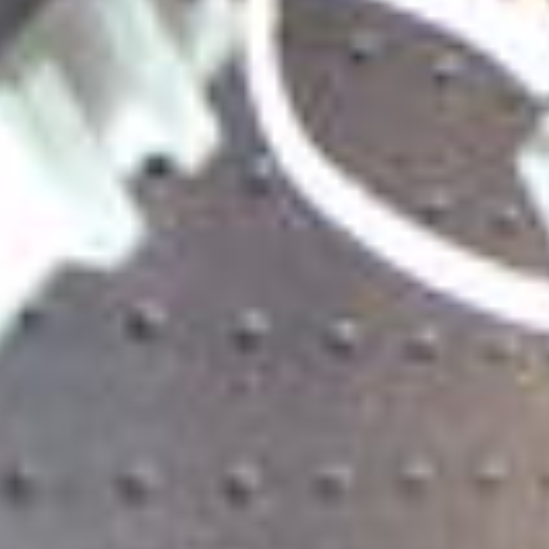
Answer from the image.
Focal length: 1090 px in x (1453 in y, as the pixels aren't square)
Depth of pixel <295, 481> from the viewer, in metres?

0.238 m

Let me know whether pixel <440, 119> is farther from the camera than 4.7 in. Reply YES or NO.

YES

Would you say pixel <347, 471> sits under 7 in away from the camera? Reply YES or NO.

NO

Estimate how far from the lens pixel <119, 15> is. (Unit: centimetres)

18.1 cm

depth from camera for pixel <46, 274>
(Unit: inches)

8.0 in

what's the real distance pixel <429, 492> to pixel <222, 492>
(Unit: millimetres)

58 mm

